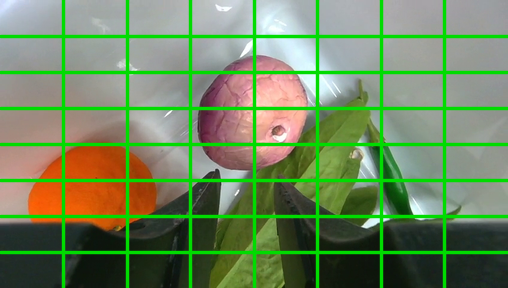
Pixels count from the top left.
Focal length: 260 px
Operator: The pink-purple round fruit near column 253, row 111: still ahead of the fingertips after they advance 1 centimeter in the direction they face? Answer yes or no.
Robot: Yes.
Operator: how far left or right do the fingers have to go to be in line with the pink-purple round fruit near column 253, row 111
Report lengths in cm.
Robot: Right by 0.4 centimeters.
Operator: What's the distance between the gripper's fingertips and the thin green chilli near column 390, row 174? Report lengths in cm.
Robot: Roughly 12.6 centimeters.
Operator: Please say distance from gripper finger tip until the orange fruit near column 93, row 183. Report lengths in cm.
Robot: Roughly 8.6 centimeters.
